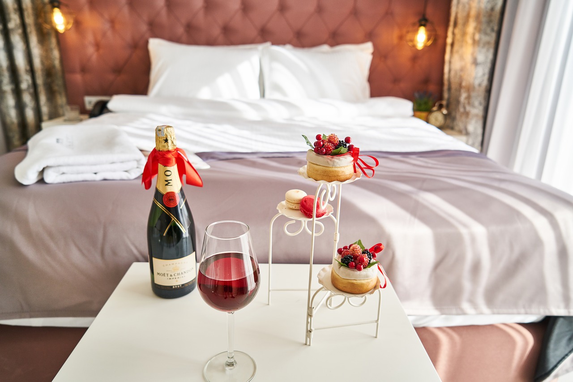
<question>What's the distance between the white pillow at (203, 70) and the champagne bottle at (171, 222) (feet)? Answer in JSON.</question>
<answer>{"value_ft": 5.3}</answer>
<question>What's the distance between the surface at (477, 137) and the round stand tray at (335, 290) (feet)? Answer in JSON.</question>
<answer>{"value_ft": 6.6}</answer>
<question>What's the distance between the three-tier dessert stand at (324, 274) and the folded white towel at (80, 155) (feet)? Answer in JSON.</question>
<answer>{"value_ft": 2.6}</answer>
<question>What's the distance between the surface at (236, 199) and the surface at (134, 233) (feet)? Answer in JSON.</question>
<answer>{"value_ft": 0.8}</answer>
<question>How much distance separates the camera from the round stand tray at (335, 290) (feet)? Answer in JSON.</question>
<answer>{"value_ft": 3.0}</answer>
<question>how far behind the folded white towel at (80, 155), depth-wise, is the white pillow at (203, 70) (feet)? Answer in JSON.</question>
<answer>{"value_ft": 3.7}</answer>
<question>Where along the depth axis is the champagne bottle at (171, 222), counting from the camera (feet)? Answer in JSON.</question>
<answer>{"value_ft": 3.5}</answer>
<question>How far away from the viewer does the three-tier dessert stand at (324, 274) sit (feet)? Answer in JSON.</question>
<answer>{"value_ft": 3.2}</answer>
